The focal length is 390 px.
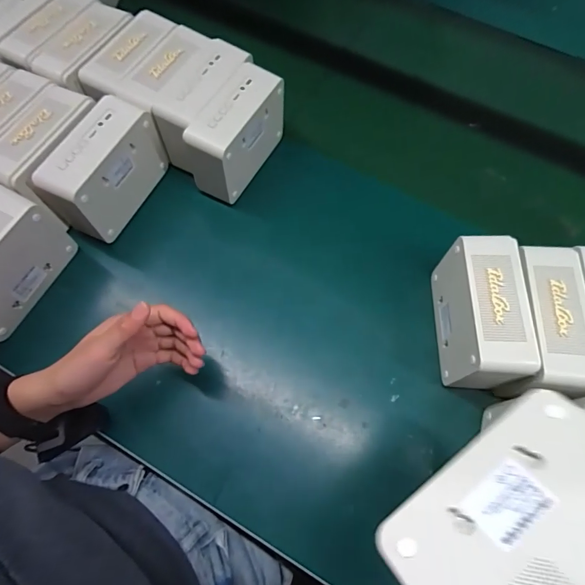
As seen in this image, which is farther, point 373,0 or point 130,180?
point 373,0

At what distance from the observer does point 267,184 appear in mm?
529

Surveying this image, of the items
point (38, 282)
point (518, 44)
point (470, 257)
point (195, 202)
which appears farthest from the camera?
point (518, 44)

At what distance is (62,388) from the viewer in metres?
0.315

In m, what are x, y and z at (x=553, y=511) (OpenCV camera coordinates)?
(0.133, 0.112, 0.198)

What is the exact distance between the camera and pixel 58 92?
44.3 centimetres

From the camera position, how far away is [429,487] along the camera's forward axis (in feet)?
0.723

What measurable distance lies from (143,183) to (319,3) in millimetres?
481

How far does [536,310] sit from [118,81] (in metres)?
0.512

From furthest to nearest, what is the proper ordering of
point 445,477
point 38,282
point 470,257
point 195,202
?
point 195,202 > point 38,282 > point 470,257 > point 445,477

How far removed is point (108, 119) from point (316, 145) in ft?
0.891

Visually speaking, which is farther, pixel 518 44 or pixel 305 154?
pixel 518 44

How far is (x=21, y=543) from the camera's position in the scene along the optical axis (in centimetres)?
23.4

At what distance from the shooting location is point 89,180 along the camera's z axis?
1.335 ft

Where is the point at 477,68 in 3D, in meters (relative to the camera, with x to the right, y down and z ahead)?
(0.314, -0.382, 0.659)

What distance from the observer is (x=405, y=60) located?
2.149 ft

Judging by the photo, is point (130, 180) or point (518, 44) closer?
point (130, 180)

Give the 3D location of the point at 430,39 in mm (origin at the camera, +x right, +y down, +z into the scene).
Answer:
(231, -425, 653)

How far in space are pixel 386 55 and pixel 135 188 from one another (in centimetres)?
47.3

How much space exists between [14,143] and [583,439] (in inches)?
21.64

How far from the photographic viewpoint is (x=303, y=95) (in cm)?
59.3

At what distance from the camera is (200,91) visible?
1.486ft

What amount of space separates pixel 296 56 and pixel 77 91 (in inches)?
14.02
